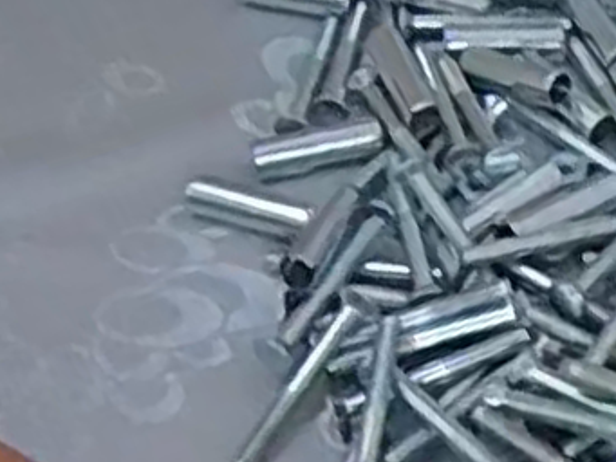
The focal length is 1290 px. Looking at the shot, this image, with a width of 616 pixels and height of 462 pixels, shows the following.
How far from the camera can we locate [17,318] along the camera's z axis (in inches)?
14.59

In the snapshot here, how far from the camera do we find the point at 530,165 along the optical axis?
387mm

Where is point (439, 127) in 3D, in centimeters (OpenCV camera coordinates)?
(4.0, -3.1, 39.0)

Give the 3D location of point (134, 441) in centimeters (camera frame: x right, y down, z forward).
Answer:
(-4.5, 5.5, 34.4)

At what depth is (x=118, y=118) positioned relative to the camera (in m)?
0.422

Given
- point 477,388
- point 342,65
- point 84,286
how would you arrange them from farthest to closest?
point 342,65 > point 84,286 > point 477,388

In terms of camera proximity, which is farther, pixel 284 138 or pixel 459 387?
pixel 284 138

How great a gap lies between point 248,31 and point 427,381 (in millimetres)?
157

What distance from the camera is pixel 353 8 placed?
0.435m

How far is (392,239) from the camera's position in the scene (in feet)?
1.227

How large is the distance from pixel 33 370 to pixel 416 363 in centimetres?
10.4

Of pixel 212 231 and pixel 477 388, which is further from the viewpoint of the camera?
pixel 212 231

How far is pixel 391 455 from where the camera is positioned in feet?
1.058

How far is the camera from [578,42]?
42.0 cm

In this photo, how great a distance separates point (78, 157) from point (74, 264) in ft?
0.143

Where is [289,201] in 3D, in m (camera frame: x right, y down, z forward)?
(-0.005, -0.009, 0.388)

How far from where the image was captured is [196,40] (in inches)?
17.21

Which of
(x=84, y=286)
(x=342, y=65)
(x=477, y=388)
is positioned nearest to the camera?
(x=477, y=388)

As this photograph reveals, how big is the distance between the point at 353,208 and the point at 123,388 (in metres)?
0.083

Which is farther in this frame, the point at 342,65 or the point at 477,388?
the point at 342,65

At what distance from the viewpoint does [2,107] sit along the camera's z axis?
0.436 m

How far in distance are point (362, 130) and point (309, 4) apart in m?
0.066

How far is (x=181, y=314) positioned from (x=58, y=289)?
0.038 meters
